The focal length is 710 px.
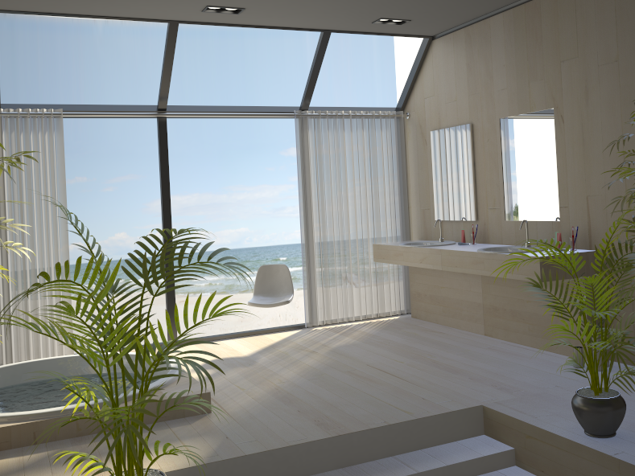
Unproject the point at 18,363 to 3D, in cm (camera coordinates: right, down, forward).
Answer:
(-218, 91, 536)

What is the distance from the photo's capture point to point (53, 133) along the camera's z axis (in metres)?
5.88

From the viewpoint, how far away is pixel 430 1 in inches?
215

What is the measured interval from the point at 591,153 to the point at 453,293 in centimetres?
201

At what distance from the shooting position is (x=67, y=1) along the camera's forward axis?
16.6ft

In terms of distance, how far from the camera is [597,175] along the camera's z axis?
16.3 feet

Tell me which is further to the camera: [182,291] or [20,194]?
[182,291]

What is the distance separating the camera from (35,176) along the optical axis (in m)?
5.89

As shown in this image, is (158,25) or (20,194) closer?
(20,194)

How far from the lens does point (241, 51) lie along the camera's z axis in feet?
55.2

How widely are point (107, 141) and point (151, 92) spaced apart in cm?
153

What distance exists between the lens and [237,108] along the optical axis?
262 inches

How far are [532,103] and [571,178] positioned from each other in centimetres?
73

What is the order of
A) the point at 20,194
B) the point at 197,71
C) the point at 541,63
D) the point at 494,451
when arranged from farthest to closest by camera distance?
the point at 197,71, the point at 20,194, the point at 541,63, the point at 494,451

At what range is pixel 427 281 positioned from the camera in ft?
22.7

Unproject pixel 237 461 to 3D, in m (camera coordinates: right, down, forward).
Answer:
(-0.39, 1.09, 3.60)

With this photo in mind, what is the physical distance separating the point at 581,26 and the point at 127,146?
42.3 feet

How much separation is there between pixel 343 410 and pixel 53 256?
3.02 m

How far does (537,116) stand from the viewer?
5.50 meters

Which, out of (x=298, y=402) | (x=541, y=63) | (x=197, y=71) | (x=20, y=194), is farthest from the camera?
(x=197, y=71)

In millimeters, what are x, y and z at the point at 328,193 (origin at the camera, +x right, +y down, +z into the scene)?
(110, -436, 6919)

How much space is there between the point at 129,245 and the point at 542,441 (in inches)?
542

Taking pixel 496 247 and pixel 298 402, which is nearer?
pixel 298 402
